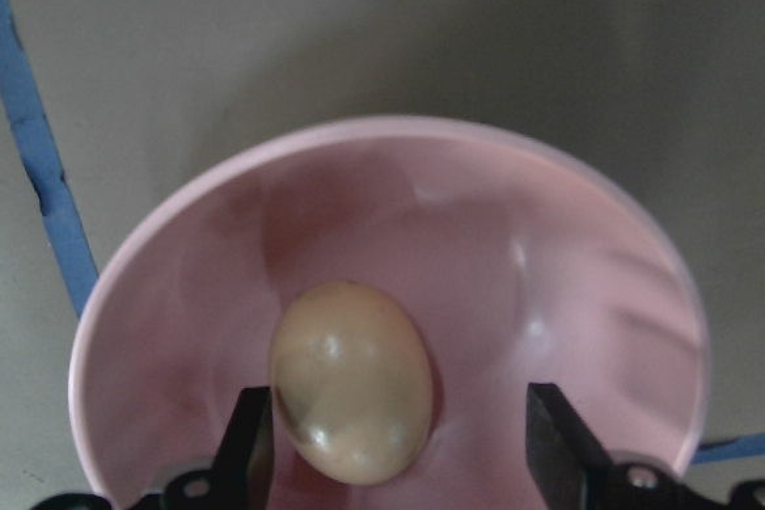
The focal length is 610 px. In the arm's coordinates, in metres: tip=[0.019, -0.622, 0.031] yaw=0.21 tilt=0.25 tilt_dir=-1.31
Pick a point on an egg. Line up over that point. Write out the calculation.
Egg: at (351, 380)
Spot straight below the gripper: (396, 415)
Offset right in the image: about -0.012 m
Offset up in the image: about 0.016 m
Image right, in the arm's axes = (cos(yaw), sin(yaw)) = (cos(0.21), sin(0.21)) = (0.978, 0.208)
Image up, in the arm's axes = (-sin(yaw), cos(yaw)) = (-0.208, 0.978)
Move = offset right * image right + offset up * image up = -0.012 * (0.978, 0.208) + 0.016 * (-0.208, 0.978) = (-0.015, 0.013) m
New position = tip + move = (0.019, -0.622) + (-0.015, 0.013) = (0.004, -0.609) m
Distance to move = sqrt((-0.015)^2 + 0.013^2) = 0.01985 m
Lined up already (within 0.02 m)? 0.01985 < 0.02, so yes
